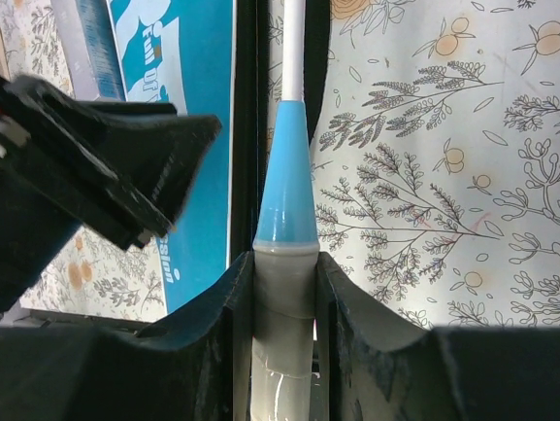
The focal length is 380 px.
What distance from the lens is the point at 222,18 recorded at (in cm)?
26.9

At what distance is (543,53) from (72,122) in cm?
22.0

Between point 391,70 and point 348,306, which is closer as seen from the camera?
point 348,306

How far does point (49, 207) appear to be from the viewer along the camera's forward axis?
0.175 m

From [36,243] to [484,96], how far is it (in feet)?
0.762

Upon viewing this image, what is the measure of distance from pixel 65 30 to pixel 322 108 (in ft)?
0.912

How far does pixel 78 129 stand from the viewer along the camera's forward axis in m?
0.172

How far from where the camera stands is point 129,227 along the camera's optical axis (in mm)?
201

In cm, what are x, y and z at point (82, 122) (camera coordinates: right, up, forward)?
(-8.8, 3.9, 16.9)

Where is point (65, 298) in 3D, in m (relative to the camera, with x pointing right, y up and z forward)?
(-0.319, -0.130, 0.566)

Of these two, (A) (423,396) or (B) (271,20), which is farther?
(B) (271,20)

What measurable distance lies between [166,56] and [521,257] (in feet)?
0.961

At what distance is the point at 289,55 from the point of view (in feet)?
0.386

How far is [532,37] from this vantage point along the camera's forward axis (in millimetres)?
180

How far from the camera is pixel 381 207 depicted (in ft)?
0.782

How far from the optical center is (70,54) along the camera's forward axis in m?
0.365

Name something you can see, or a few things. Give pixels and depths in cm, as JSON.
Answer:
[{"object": "racket", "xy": [285, 220], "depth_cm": 12.2}]

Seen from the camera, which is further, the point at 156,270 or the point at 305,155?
the point at 156,270
